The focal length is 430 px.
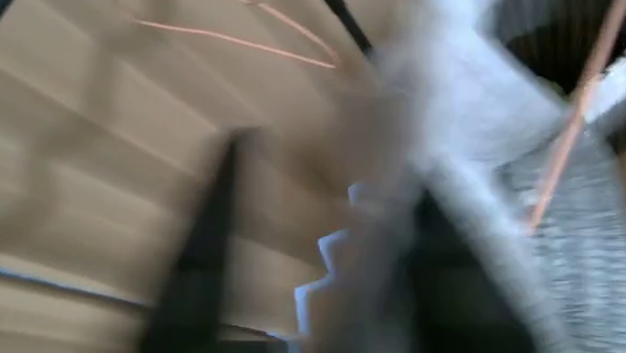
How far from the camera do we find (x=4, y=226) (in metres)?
0.635

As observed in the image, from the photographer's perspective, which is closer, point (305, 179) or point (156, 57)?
point (156, 57)

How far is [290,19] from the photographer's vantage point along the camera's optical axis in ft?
3.010

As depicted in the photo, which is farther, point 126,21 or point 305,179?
point 305,179

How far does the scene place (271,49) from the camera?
2.865ft

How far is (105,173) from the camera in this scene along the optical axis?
0.723 meters

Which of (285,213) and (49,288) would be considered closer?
(49,288)

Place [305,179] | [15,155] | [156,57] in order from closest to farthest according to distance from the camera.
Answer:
1. [15,155]
2. [156,57]
3. [305,179]

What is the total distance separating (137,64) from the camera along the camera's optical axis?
0.700 metres

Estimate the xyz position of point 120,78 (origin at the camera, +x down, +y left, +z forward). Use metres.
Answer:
(-0.167, 0.326, 0.692)

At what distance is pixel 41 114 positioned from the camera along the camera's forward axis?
63.1cm

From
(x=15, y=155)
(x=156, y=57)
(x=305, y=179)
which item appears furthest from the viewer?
(x=305, y=179)

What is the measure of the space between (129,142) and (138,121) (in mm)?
47

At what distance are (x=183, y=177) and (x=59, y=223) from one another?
25.1 cm

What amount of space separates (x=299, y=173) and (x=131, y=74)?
20.79 inches

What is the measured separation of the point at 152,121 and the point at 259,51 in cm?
27.1

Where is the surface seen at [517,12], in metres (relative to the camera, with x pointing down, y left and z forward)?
(-0.422, -0.521, 1.122)

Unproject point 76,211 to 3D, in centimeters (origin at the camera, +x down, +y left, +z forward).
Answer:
(6.2, 41.4, 71.9)

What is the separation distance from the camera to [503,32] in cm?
115.2

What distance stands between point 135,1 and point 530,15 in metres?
0.980

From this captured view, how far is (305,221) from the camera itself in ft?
3.977

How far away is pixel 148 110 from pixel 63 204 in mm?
218

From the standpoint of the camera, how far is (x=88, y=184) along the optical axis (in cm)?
70.5
